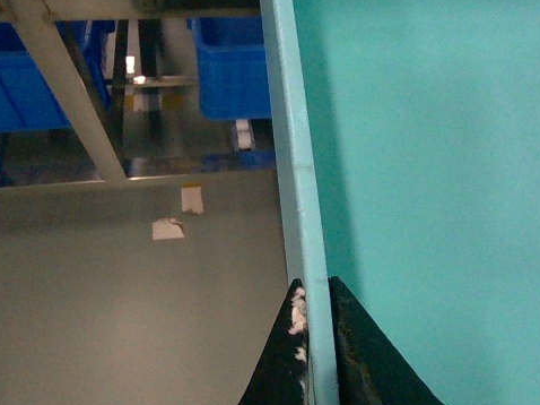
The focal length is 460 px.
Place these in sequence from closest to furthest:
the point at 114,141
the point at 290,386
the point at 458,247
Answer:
1. the point at 290,386
2. the point at 458,247
3. the point at 114,141

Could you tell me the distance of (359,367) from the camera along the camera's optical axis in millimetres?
72

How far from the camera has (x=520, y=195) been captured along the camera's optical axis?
0.19 m

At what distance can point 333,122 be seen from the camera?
0.19m

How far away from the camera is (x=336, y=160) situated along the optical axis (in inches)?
7.34

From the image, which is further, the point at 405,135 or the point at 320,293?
the point at 405,135

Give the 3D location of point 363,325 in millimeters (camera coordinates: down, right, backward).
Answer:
(21, 16, -78)

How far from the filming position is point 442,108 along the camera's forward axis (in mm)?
197

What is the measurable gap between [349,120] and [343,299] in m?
0.12

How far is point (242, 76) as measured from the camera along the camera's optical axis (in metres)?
0.71

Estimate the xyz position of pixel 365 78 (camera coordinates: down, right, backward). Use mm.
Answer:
(-54, 41, -197)

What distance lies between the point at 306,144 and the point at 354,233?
99 millimetres

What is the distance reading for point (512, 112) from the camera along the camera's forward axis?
0.658 feet

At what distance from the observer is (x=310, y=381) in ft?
0.25

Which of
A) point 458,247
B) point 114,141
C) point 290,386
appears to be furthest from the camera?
point 114,141

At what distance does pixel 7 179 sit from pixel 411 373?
82.3 centimetres

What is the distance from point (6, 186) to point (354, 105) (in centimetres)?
72.2

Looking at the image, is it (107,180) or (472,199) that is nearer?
(472,199)

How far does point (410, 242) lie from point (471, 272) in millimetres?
27

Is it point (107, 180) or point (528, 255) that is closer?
point (528, 255)

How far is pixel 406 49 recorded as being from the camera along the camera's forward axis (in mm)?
201

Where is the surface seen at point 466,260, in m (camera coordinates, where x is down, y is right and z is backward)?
(0.023, 0.078, -0.181)
